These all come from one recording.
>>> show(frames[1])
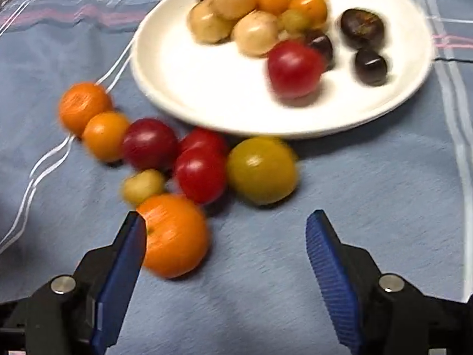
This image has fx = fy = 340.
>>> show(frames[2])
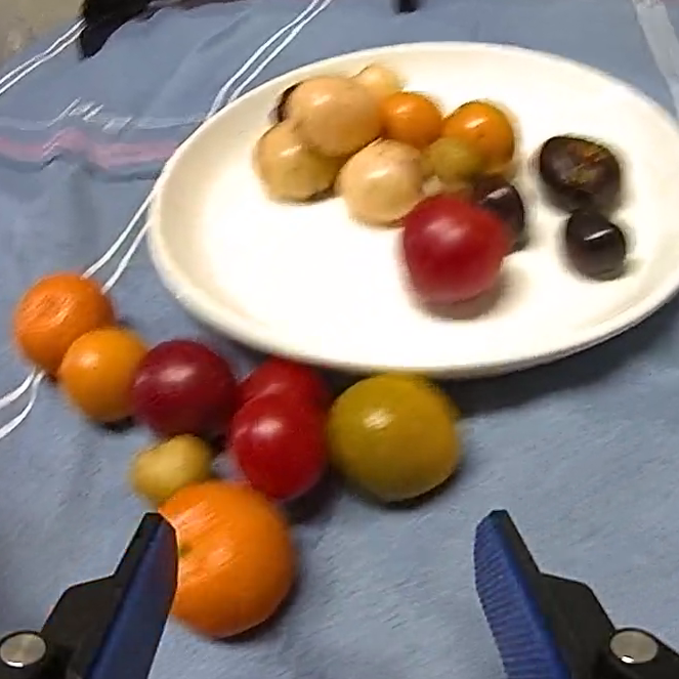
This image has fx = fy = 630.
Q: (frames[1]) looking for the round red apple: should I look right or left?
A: left
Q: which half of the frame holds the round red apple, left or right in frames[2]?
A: left
